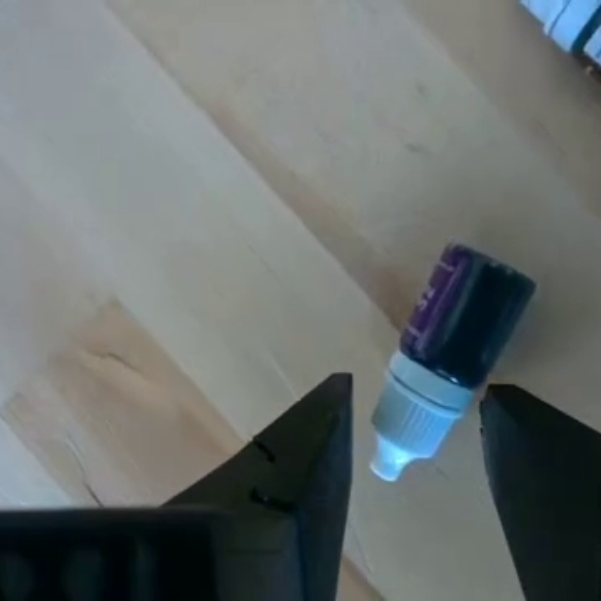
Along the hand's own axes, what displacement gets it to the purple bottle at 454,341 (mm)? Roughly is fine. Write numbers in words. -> Right seven millimetres, then up twelve millimetres, then forward three millimetres
